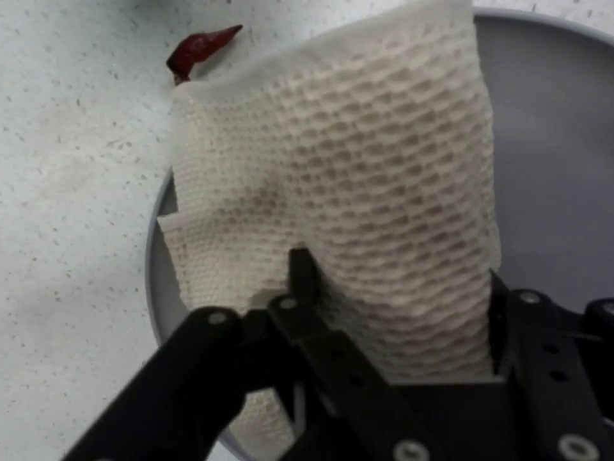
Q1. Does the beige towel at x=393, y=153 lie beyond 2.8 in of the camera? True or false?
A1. True.

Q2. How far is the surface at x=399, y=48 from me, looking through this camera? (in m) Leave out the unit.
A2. 0.119

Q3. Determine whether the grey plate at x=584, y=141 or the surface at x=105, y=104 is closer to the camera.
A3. grey plate at x=584, y=141

